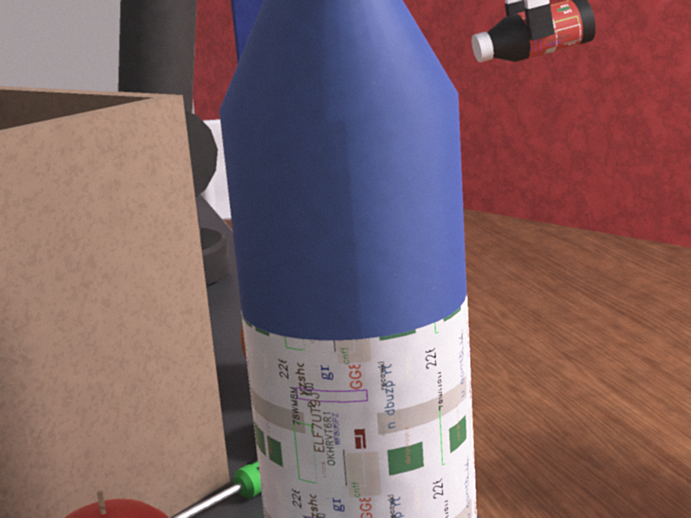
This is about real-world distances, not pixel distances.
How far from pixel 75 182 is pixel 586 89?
12.111 ft

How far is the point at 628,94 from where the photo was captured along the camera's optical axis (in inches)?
150.98

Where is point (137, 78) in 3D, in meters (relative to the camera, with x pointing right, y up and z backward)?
(-0.177, 0.154, -0.880)

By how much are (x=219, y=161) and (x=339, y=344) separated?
180.0 cm

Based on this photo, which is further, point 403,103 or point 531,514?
point 531,514

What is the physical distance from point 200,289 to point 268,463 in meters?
0.169

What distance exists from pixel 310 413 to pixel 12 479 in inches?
6.98

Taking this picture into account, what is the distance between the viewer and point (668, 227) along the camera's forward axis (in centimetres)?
385.8

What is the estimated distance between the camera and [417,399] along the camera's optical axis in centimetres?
37.4

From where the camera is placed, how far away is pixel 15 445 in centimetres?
47.2

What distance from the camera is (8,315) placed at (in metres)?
0.460

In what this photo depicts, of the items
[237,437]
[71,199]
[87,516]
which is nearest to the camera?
[87,516]

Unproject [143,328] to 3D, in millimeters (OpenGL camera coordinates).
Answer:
(-102, -35, -522)

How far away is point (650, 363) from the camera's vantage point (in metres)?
2.852

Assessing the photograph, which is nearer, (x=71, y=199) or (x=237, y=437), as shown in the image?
(x=71, y=199)

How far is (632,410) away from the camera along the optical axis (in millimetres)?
2592

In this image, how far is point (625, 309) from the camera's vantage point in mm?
3261

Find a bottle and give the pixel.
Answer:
[516,34]
